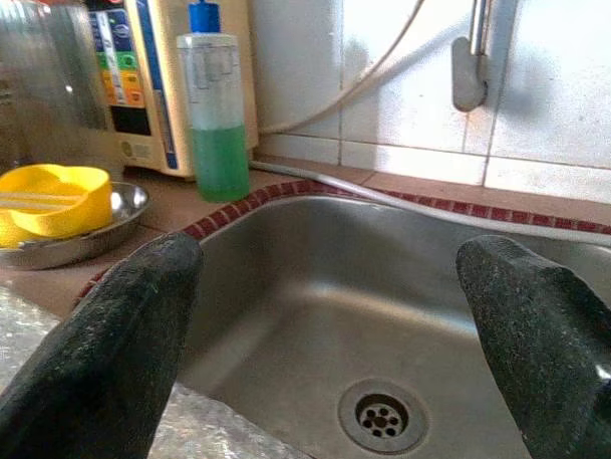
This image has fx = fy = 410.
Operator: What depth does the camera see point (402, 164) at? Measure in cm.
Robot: Around 52.6 cm
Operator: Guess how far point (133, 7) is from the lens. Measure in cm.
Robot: Around 41.7 cm
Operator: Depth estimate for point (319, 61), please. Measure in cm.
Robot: Around 52.9 cm
